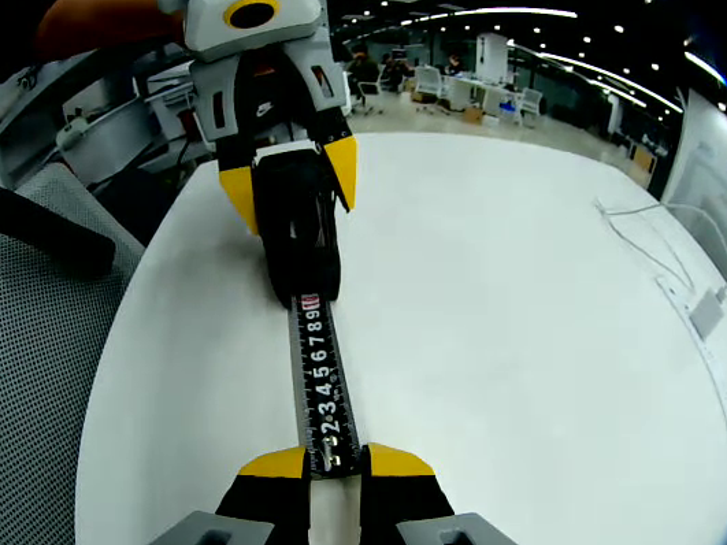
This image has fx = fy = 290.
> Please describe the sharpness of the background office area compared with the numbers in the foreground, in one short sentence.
The background office area is less clear than the numbers in the foreground, which are legible.
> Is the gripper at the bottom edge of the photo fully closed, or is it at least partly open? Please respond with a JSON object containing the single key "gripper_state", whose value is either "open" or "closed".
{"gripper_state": "open"}
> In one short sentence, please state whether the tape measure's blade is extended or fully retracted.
The tape measure's blade is extended.
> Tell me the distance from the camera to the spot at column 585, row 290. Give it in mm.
About 202 millimeters.
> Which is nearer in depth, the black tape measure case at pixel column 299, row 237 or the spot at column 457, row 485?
The spot at column 457, row 485.
